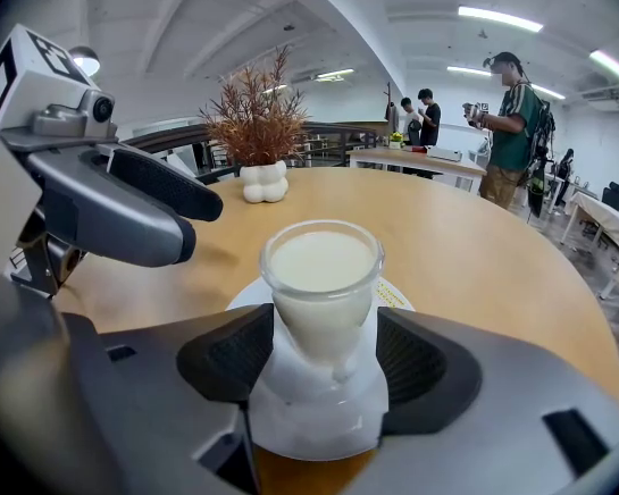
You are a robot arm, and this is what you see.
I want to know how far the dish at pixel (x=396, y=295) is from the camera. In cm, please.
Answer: 13.4
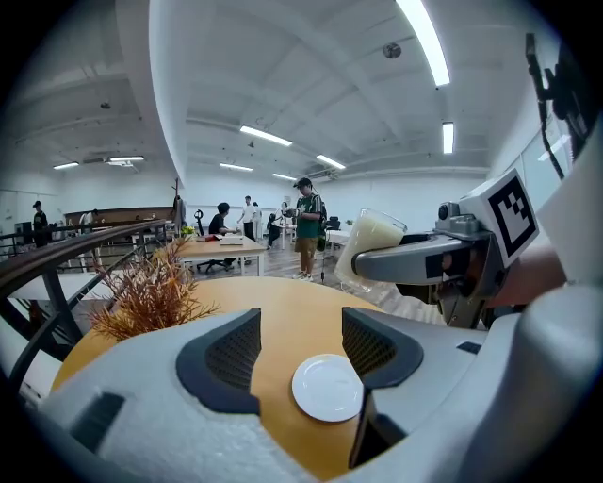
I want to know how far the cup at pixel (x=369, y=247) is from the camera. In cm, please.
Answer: 12.8
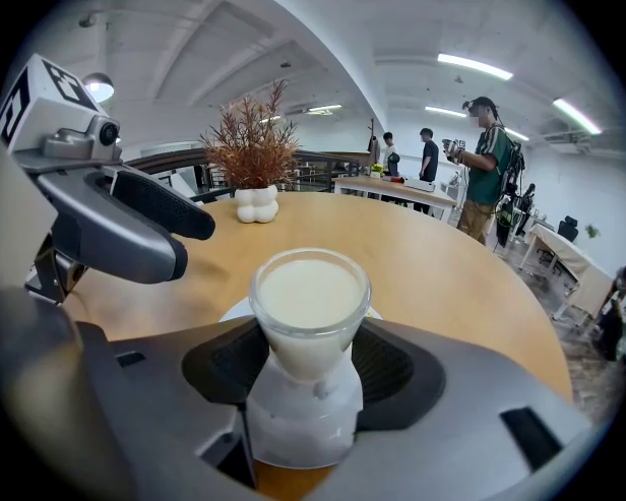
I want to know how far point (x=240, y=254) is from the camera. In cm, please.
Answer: 23.7
